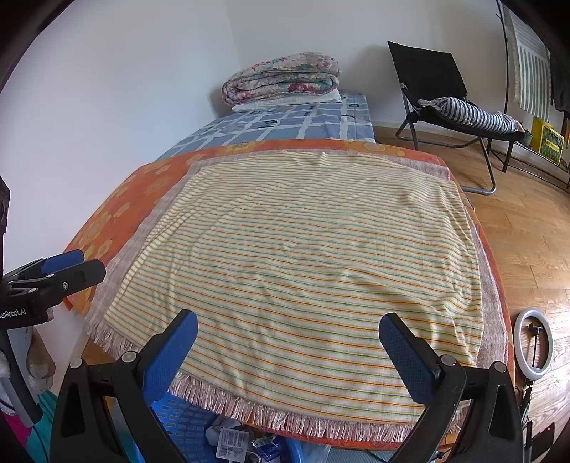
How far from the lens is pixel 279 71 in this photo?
0.959 m

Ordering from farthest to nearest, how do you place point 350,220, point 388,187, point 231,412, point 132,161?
point 132,161 → point 388,187 → point 350,220 → point 231,412

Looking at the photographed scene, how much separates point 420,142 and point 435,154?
0.598ft

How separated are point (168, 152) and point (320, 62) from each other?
94.1 cm

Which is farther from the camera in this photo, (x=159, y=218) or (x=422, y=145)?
(x=422, y=145)

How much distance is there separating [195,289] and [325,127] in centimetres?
70.7

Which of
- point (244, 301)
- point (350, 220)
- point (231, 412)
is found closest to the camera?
point (231, 412)

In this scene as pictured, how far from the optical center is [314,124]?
29.45 inches

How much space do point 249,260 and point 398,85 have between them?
70.51 inches

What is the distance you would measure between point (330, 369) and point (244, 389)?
86mm

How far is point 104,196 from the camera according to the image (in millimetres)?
678

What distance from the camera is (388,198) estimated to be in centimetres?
33.7

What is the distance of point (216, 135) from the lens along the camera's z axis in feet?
2.886

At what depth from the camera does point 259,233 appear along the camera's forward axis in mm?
322

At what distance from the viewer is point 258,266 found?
0.281 meters

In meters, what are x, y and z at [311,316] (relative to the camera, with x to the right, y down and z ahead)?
(0.026, 0.073, 0.226)

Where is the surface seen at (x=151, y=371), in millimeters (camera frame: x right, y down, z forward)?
(-50, 46, 60)

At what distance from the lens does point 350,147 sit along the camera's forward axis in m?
0.522

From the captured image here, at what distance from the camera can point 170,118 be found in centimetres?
92.8

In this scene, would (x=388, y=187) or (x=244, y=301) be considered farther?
(x=388, y=187)

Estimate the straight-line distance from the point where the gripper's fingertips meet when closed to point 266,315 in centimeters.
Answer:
11.5

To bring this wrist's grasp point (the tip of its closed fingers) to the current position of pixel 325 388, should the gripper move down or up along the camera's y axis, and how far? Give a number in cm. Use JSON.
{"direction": "down", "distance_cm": 9.7}

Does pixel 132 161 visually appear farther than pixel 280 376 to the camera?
Yes

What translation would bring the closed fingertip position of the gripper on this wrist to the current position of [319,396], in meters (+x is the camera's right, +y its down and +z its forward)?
(0.029, 0.103, 0.042)

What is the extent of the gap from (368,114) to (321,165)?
0.557 meters

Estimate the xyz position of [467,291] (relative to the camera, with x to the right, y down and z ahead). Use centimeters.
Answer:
(23.5, 5.7, 20.8)

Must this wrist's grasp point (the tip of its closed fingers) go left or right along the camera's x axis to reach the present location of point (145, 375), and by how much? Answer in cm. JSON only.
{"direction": "left", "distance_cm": 5.2}
